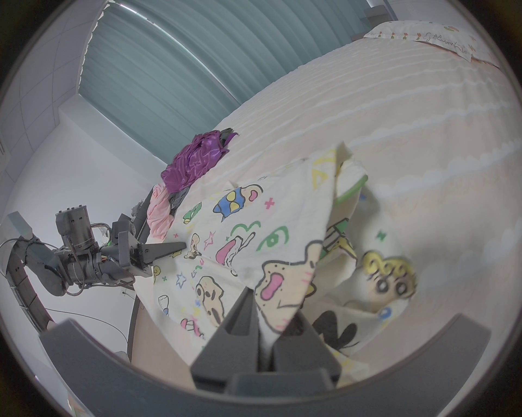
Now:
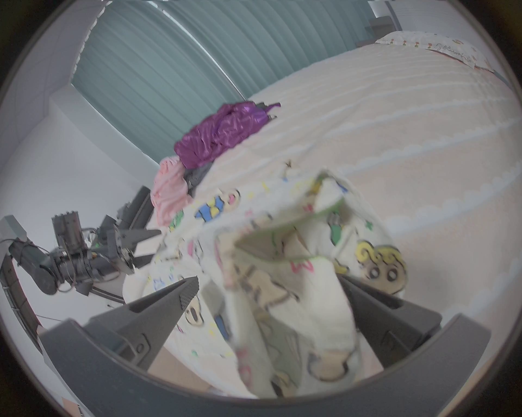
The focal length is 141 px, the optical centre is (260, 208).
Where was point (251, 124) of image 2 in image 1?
[208, 160]
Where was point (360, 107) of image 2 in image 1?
[262, 159]
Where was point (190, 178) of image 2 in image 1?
[173, 201]
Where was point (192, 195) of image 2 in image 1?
[173, 215]
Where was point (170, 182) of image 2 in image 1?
[157, 206]
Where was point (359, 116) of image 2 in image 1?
[252, 174]
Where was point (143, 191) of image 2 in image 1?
hidden
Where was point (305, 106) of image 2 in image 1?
[244, 144]
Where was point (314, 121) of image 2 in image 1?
[234, 170]
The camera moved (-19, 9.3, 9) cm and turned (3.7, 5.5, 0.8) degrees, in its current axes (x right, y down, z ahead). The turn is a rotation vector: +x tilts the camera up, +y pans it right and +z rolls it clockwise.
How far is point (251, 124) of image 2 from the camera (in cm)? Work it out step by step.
In image 1: (208, 160)
Lens distortion: too large to triangulate
Depth by eye ≈ 34.2 cm
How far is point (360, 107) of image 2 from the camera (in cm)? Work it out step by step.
In image 1: (262, 159)
Lens distortion: too large to triangulate
Depth by eye ≈ 17.1 cm
